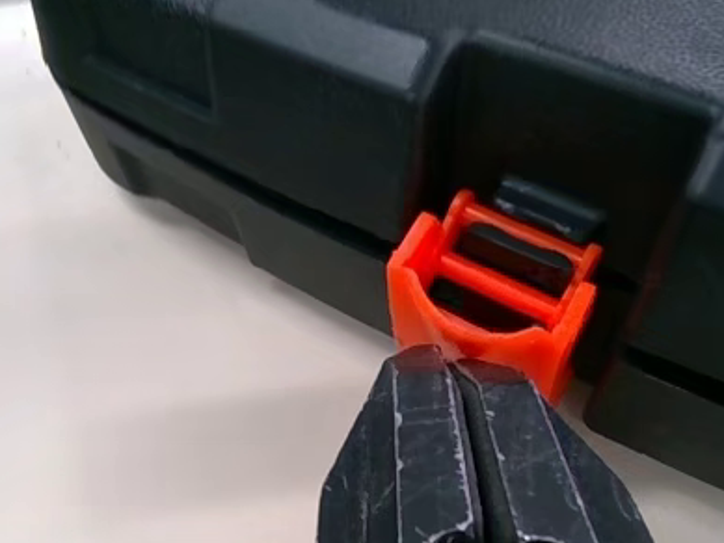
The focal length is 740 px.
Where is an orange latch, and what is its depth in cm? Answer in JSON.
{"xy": [496, 285], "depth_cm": 10.2}
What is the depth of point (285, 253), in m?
0.139
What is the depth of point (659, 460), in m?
0.124
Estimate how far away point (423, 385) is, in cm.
8.7
